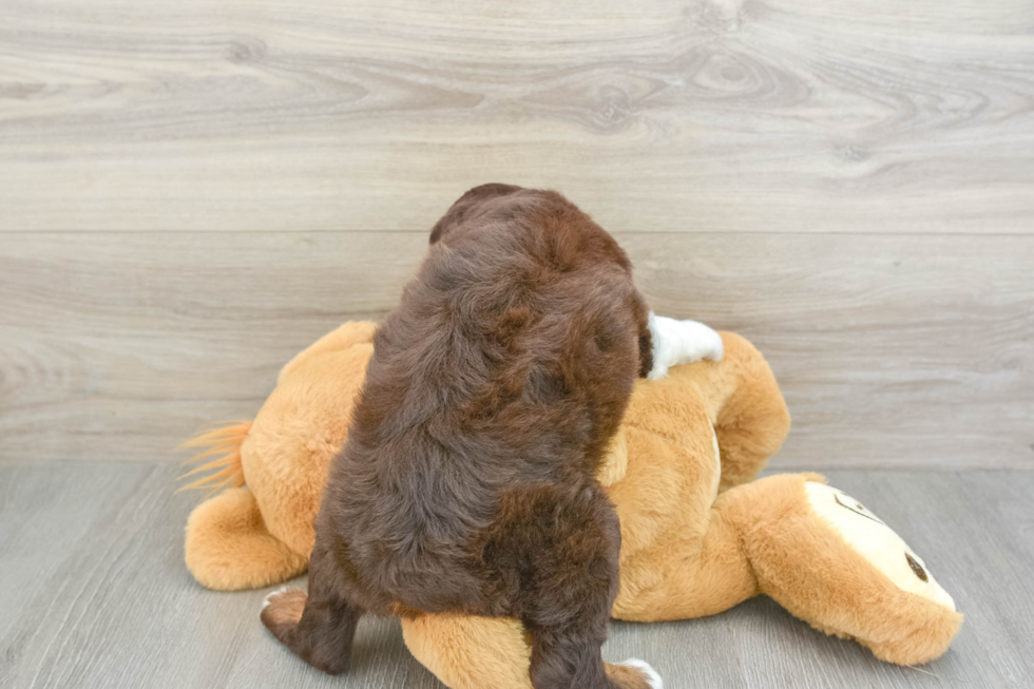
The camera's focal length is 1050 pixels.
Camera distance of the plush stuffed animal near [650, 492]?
Approximately 61.0 cm.

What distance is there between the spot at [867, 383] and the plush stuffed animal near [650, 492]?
roughly 26.4 cm

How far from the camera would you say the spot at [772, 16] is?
70.1 cm.

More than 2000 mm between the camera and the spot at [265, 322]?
no

